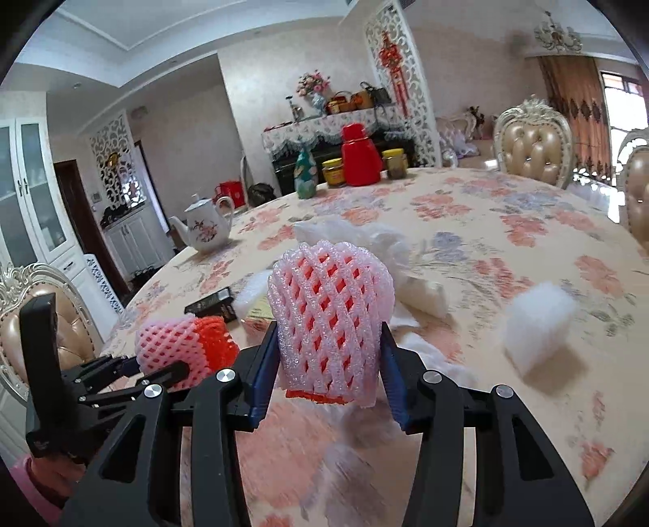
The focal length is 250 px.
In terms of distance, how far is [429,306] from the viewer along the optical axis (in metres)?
0.259

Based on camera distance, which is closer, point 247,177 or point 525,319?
point 525,319

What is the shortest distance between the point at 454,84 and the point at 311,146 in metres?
2.493

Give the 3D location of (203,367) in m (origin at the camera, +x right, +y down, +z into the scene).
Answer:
(-0.112, 0.090, 0.195)

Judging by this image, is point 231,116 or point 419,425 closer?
point 419,425

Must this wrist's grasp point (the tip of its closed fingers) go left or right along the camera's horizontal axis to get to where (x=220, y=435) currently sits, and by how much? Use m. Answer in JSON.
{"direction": "left", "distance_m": 0.029}

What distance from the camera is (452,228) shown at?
441mm

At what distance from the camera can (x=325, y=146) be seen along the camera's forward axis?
240.1cm

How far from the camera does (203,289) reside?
0.477m

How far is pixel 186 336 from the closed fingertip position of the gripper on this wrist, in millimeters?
140

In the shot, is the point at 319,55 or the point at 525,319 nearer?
the point at 525,319

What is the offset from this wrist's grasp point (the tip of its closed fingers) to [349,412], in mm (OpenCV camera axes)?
(19, 90, 64)

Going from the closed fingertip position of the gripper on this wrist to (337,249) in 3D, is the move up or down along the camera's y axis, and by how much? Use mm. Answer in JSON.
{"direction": "up", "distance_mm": 46}

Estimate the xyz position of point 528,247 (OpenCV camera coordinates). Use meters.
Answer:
(0.340, -0.035, 0.321)

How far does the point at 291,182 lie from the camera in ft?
7.679

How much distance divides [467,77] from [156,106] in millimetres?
4815

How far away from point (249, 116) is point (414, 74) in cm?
183.9

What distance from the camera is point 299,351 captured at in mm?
110

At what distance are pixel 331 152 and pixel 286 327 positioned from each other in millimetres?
2511

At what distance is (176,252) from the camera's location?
3.334 m

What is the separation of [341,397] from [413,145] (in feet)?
9.511

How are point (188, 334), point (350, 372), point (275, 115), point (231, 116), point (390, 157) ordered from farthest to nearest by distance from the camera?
point (231, 116) → point (275, 115) → point (390, 157) → point (188, 334) → point (350, 372)

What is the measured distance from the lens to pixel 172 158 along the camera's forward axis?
326.7 cm

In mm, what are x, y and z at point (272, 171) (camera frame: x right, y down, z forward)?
(-615, -1095, 2634)

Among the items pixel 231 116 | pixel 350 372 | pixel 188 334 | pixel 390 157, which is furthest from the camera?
pixel 231 116

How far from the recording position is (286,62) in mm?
2151

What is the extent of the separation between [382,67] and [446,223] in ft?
9.340
